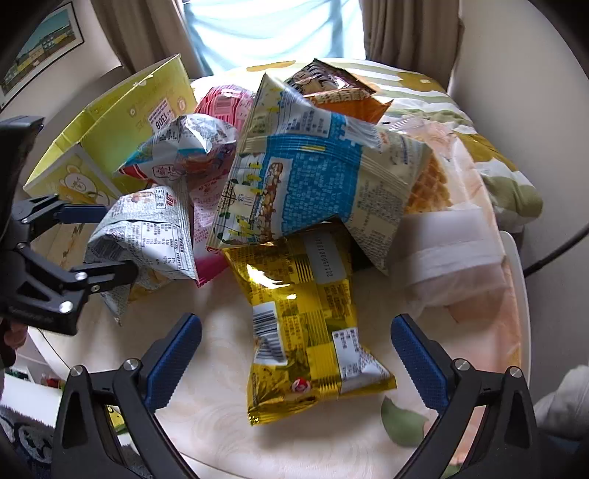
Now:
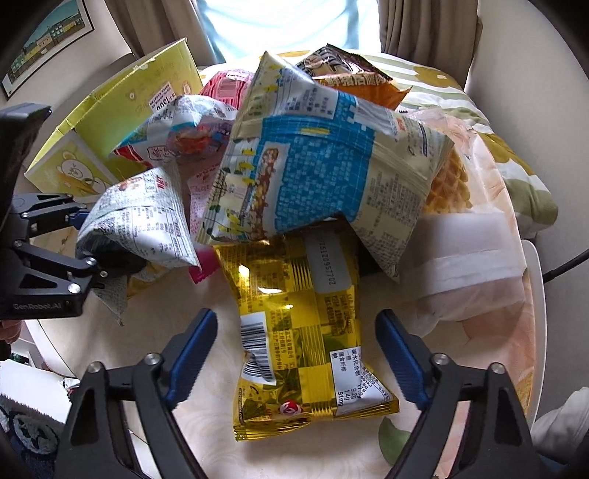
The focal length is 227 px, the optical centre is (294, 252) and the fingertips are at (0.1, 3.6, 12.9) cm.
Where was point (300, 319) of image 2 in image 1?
[305, 306]
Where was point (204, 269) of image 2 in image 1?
[205, 277]
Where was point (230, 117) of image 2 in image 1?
[230, 136]
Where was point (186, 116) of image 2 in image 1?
[194, 141]
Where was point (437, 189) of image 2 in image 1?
[418, 191]
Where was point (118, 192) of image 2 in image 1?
[130, 203]
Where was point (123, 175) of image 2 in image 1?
[127, 189]
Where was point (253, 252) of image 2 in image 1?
[260, 253]
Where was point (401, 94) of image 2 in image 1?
[383, 107]
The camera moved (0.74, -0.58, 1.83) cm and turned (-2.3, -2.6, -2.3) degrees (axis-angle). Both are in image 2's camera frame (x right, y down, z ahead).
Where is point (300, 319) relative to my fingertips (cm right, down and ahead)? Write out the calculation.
In image 1: (305, 306)
Lens distortion: small
With the camera's turn undone = (305, 306) rotated by (2.3, 2.6, 2.3) degrees = (313, 297)
Shift in y = 297 - 319 = -22 px
Pixels from centre = 297 - 252 = 45 px
Depth = (focal length × move down - pixels from centre × move ahead) / shift = (227 × (-0.58) - 45 × 1.83) / (-22) = (-131.66 - 82.35) / (-22) = -214.01 / (-22) = 9.7 cm
Right of the camera = (x - centre x) × depth / focal length = (300 - 294) × 9.7 / 227 = 0.3 cm
Down from the camera = (y - centre y) × depth / focal length = (319 - 252) × 9.7 / 227 = 2.9 cm
From the fingertips = (right, down, depth) - fingertips = (0.3, 2.9, 9.7) - (0.1, 3.6, 12.9) = (0.2, -0.7, -3.2) cm
Between the fingers? maybe
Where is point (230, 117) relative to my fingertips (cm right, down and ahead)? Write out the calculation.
In image 1: (230, 136)
Lens distortion: large, but it has little effect on this depth
With the camera's turn undone = (230, 136) rotated by (2.3, 2.6, 2.3) degrees = (245, 123)
Shift in x = 245 - 230 = 15 px
Pixels from centre = 245 - 294 = -49 px
Depth = (focal length × move right - pixels from centre × move ahead) / shift = (227 × 0.74 - (-49) × 1.83) / 15 = (167.98 - (-89.67)) / 15 = 257.65 / 15 = 17.2 cm
Right of the camera ≈ -5.8 cm
Down from the camera ≈ -12.1 cm
From the fingertips = (right, down, depth) - fingertips = (-5.8, -12.1, 17.2) - (0.1, 3.6, 12.9) = (-5.9, -15.7, 4.3) cm
Between the fingers? no
